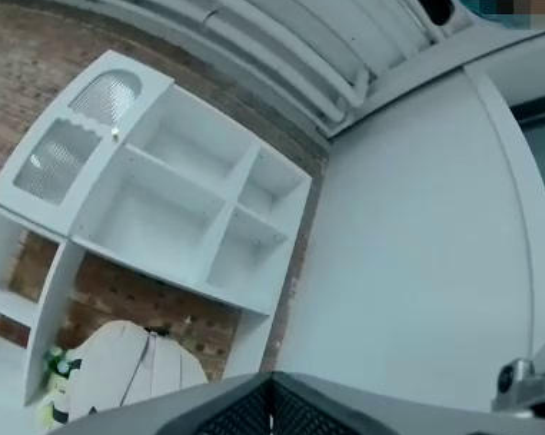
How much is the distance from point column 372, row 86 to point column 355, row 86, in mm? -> 187
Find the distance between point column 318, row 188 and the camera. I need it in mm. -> 1514
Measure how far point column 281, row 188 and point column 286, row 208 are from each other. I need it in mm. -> 139
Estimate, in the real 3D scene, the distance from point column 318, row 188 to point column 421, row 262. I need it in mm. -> 925
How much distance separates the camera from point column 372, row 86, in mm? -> 1375
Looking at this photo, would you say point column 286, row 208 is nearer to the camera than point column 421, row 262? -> no
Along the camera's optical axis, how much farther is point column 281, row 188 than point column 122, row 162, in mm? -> 443
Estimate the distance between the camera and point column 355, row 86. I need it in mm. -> 1299
